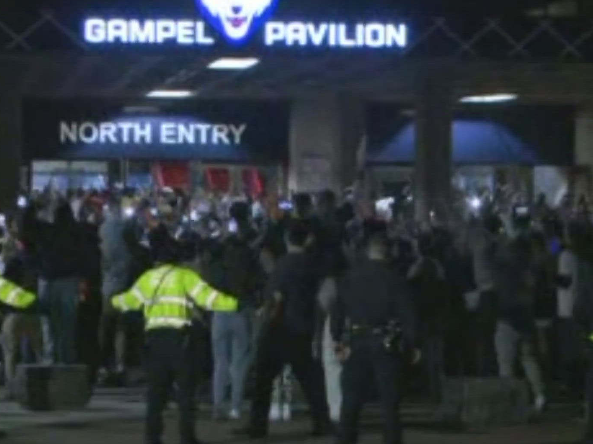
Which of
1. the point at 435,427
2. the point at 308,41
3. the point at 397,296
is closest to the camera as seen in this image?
the point at 397,296

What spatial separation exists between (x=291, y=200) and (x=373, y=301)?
8.90 m

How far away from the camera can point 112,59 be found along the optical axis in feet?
81.2

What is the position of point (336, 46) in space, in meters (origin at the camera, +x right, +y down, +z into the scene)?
(0.47, -2.07, 20.77)

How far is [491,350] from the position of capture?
19175mm

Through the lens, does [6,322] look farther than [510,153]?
No

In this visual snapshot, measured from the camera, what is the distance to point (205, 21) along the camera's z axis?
2018cm

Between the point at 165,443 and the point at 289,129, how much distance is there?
66.4ft

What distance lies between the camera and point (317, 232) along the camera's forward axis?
1585cm

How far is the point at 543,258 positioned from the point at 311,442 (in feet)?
15.6

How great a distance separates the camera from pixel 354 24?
2074 centimetres

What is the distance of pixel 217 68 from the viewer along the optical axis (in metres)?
26.4

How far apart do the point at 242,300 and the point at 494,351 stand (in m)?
3.63

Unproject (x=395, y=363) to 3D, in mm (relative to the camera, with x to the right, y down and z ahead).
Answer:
(770, 1103, 13782)

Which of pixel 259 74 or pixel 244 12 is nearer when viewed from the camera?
pixel 244 12

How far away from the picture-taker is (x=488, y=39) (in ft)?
70.1

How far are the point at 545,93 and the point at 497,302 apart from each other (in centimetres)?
1676

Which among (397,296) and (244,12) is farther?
(244,12)

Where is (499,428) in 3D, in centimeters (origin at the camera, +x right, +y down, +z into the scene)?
(195, 198, 1696)

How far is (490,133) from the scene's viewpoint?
37.0 m

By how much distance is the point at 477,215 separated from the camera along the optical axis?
20172 mm

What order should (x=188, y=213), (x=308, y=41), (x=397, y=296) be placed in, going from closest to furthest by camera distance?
(x=397, y=296) < (x=308, y=41) < (x=188, y=213)

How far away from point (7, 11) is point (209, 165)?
15633 mm
